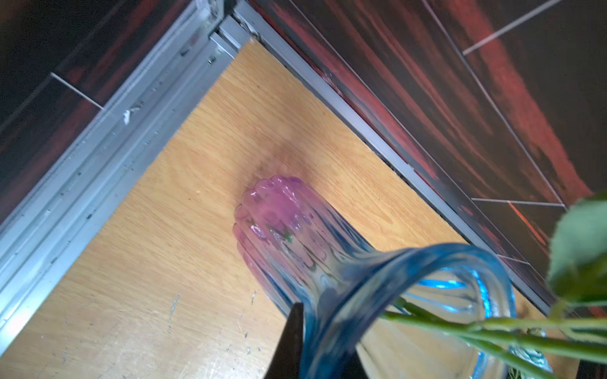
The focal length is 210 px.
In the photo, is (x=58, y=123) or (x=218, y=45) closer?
(x=58, y=123)

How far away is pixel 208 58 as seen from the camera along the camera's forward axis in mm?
255

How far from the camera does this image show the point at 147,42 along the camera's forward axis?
0.24 metres

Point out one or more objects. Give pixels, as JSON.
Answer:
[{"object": "purple vase", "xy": [278, 213]}]

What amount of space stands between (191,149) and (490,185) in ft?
1.30

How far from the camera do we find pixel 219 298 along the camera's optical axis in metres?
0.25

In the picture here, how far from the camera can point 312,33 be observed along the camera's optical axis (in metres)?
0.26

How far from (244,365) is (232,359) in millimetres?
17

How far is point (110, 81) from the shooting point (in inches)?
8.93

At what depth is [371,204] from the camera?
0.34 meters

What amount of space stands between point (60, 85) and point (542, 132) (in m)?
0.43

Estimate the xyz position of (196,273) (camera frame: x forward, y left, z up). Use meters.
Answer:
(0.243, 0.131, -0.088)

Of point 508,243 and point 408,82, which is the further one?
point 508,243

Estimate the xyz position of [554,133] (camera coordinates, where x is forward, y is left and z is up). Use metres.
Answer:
(0.193, -0.222, 0.051)

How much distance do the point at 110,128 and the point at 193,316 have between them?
8.71 inches

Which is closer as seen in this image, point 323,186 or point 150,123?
point 150,123

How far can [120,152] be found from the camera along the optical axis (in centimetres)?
23.0

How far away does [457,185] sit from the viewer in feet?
1.14
